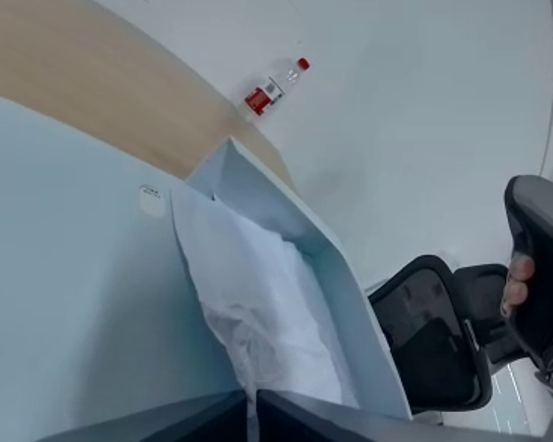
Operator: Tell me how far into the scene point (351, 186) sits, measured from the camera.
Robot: approx. 95.7 centimetres
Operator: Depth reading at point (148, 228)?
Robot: approx. 12.7 centimetres
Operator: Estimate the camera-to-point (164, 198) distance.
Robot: approx. 14.5 centimetres
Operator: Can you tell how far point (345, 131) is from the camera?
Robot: approx. 78.9 centimetres
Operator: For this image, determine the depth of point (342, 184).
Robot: approx. 94.1 centimetres
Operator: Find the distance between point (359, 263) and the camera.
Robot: approx. 136.3 centimetres
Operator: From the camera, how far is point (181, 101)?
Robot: approx. 34.1 centimetres
